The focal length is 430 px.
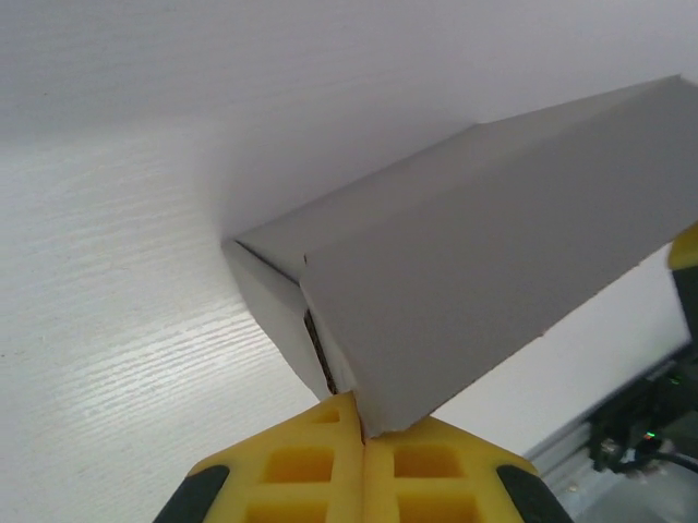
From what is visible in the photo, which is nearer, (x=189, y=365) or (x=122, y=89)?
(x=122, y=89)

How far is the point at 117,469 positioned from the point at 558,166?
206 mm

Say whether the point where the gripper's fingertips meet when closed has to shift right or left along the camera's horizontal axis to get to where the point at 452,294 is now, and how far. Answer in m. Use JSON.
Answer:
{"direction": "right", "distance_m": 0.019}

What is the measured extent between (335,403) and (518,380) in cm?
26.4

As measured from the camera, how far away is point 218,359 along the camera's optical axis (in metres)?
0.19

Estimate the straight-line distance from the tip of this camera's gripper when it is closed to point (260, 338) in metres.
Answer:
0.12

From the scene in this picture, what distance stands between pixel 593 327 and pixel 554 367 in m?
0.05

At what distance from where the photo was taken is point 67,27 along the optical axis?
138mm

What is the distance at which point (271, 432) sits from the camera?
0.07 metres

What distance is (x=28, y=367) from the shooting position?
0.519 ft

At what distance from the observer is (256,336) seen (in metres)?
0.20

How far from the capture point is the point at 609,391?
37.9 cm

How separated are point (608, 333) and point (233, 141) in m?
0.34

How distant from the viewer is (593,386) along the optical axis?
364mm

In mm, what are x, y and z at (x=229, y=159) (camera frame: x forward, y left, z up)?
(174, 47, 41)

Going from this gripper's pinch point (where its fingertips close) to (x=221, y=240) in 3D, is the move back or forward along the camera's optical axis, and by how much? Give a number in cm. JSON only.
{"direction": "forward", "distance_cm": 8.8}

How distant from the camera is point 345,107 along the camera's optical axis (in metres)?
0.19

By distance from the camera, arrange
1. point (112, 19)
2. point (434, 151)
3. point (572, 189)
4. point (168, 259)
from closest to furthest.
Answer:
point (572, 189) → point (112, 19) → point (168, 259) → point (434, 151)

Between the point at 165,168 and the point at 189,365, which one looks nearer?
the point at 165,168

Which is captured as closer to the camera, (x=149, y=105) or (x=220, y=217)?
(x=149, y=105)

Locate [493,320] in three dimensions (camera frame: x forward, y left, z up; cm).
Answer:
(8.3, -2.9, -1.2)

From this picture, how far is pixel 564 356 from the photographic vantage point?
1.080ft

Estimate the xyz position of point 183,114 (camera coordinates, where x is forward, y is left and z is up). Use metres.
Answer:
(0.162, 0.061, 0.056)

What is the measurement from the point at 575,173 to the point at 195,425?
0.602 feet

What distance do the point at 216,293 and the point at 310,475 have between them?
0.13 meters

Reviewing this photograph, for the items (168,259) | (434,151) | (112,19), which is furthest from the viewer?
(434,151)

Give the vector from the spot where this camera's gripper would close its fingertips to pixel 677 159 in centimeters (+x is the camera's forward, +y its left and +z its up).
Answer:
(1.3, -8.1, 6.0)
